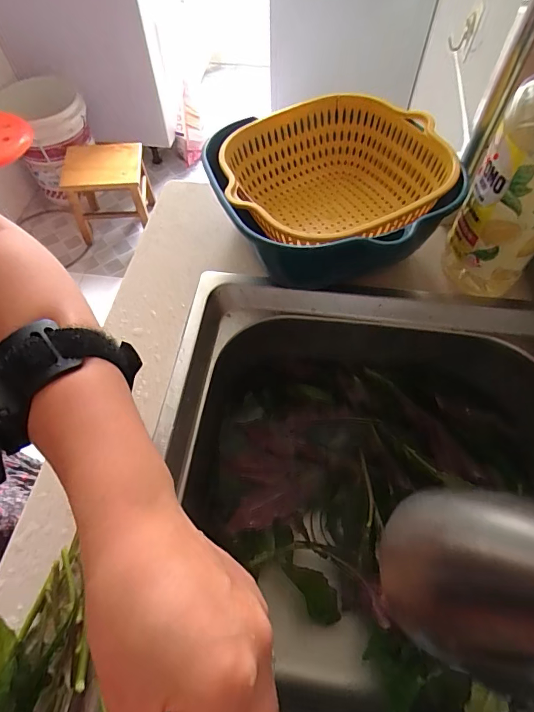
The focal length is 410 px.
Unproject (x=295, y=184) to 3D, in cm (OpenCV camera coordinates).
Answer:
(3.8, -23.0, 55.2)

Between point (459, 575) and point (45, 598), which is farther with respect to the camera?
point (45, 598)

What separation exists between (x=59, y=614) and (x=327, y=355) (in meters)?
0.39

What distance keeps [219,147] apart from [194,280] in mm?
155

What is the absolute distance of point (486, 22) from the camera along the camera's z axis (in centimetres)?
49.5

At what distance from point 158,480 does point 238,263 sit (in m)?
0.34

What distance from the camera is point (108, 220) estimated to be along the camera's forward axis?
1.61m

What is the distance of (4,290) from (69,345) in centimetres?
4.9

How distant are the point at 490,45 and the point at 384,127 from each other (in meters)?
0.19

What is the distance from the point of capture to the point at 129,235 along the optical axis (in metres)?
1.68

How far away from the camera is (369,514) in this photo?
0.43 metres

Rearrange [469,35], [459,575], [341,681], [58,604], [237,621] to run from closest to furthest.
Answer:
[459,575]
[237,621]
[58,604]
[341,681]
[469,35]

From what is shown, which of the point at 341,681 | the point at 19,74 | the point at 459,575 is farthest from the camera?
the point at 19,74

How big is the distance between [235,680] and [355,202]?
0.51 meters

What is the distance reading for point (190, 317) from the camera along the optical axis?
1.466ft

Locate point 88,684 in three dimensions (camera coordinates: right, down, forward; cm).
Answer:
(-12.4, 22.7, 28.3)

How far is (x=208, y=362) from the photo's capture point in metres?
0.44

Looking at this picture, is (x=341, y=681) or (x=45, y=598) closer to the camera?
(x=45, y=598)

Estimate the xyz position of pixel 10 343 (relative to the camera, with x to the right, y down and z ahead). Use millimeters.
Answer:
(-131, -6, 209)

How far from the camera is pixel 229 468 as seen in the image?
18.24 inches

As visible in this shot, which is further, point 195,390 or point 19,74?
point 19,74

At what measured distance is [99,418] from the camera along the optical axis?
20.0 cm

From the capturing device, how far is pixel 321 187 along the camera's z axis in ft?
1.81
